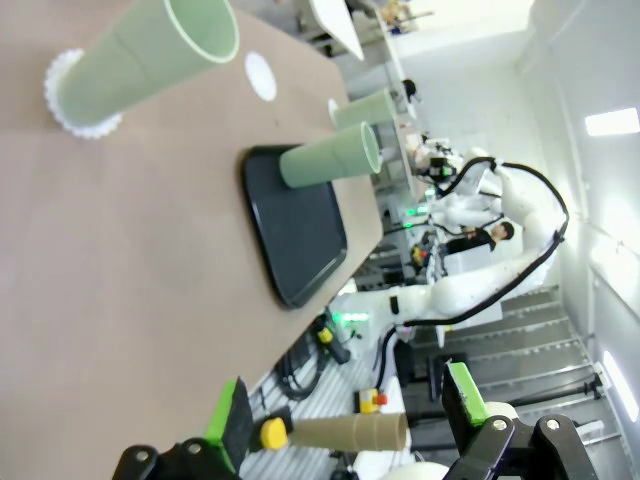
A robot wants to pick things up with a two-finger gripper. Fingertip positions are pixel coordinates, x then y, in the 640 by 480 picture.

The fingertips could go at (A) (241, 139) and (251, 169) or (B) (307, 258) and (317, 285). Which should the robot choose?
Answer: A

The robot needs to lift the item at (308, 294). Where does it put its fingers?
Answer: [[304, 276], [315, 304]]

